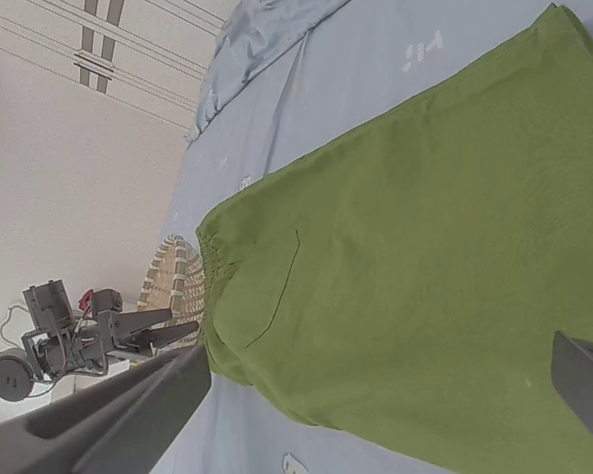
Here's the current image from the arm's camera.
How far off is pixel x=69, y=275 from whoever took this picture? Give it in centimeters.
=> 293.0cm.
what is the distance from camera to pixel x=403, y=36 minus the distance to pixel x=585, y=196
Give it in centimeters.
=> 18.9cm.
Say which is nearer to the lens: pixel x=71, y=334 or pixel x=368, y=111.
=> Pixel x=368, y=111.
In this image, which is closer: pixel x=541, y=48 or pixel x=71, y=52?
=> Pixel x=541, y=48.
